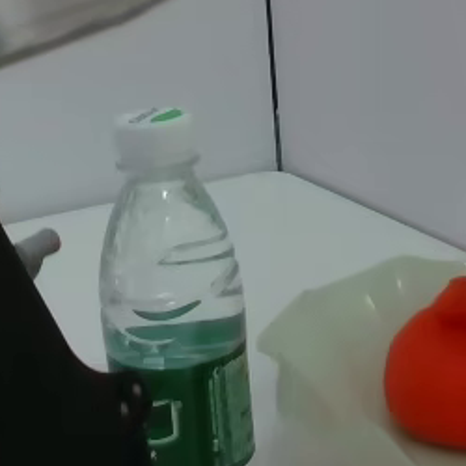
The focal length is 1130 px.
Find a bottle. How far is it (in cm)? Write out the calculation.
Location: (174, 323)
Endpoints: (103, 333), (244, 317)
Size in the image = √((244 - 103)² + (333 - 317)²) = 142 px
Real size ≈ 5.7 cm
Distance = focal length × real size / size in the image = 1130 × 5.7 / 142 = 45.4 cm
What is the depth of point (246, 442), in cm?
47.0
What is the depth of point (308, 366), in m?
0.520
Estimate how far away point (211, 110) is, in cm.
96.5
